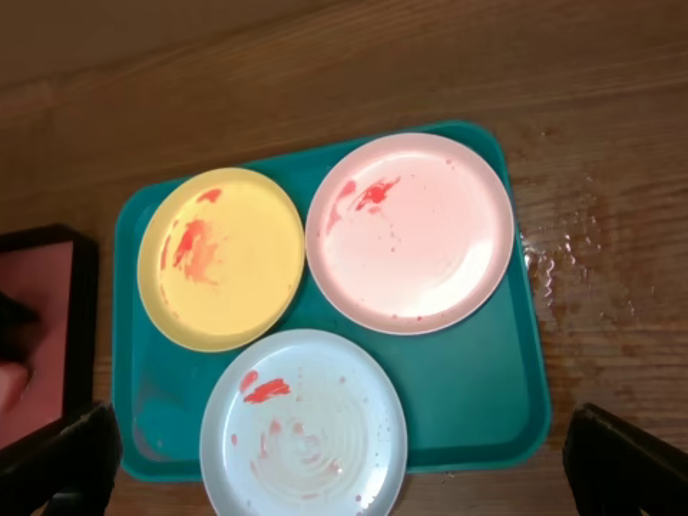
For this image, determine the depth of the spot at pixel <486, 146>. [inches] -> 16.8 inches
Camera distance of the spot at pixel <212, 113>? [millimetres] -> 527 millimetres
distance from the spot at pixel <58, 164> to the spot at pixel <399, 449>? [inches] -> 20.7 inches
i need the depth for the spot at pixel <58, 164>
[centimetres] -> 57.5 centimetres
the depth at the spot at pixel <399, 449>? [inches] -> 15.1 inches
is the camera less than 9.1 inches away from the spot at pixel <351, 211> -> No
